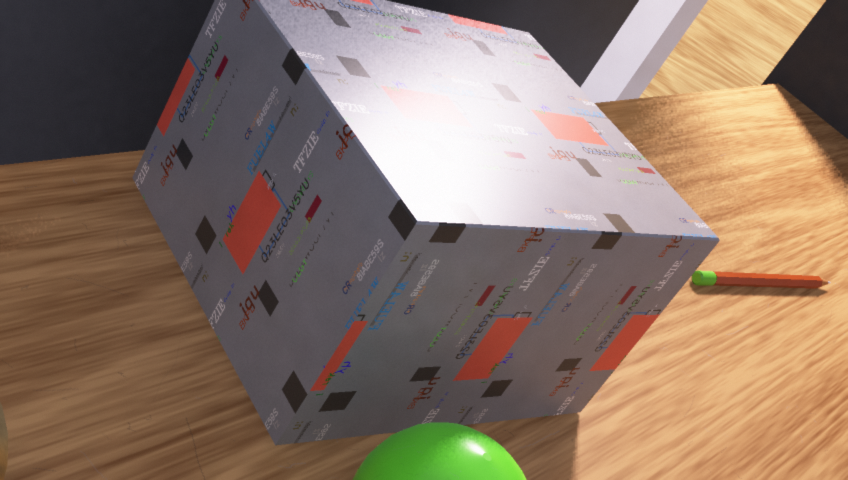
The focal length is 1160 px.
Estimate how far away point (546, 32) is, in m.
1.063
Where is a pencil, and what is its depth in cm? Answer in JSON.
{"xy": [756, 280], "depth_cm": 66.9}
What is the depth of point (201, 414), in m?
0.373
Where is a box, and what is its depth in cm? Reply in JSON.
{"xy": [407, 218], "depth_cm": 33.4}
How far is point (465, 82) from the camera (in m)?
0.429
